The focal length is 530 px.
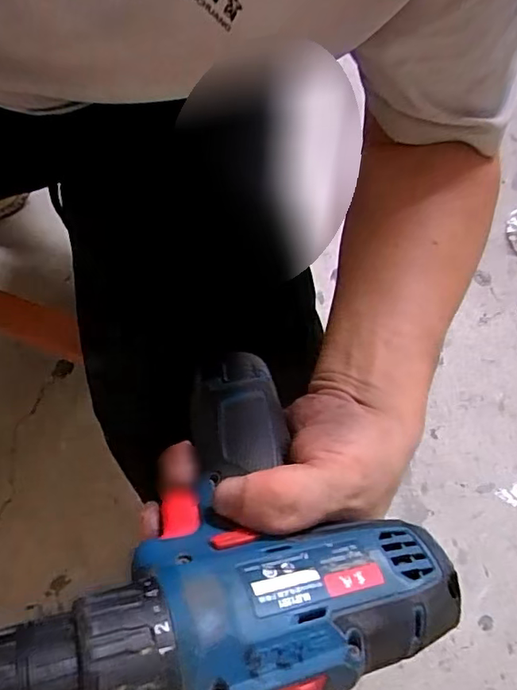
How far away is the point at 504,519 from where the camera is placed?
644 mm

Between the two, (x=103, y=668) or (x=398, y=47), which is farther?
(x=398, y=47)

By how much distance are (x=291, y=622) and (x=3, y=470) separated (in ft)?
2.017

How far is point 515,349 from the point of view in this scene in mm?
732

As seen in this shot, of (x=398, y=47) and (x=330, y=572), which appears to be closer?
(x=330, y=572)

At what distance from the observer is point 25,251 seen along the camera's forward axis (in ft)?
2.556

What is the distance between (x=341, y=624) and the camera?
172mm

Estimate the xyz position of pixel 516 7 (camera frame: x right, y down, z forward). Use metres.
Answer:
(0.130, -0.169, 0.267)

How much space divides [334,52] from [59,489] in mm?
590

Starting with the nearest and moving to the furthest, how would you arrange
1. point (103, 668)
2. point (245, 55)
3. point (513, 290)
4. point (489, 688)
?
point (103, 668) → point (245, 55) → point (489, 688) → point (513, 290)

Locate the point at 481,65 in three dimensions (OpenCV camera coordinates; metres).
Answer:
(0.121, -0.151, 0.287)

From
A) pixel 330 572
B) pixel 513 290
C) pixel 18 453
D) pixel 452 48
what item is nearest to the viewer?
pixel 330 572

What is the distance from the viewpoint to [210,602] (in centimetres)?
16.3

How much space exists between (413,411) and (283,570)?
0.127m

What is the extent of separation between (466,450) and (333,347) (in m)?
0.439

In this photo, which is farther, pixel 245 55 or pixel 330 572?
pixel 245 55

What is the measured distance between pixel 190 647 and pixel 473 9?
0.300m

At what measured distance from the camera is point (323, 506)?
206mm

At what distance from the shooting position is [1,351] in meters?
0.731

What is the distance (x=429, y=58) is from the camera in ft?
0.926

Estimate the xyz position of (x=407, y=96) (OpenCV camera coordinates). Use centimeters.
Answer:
(8.5, -14.2, 30.5)

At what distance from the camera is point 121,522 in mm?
657
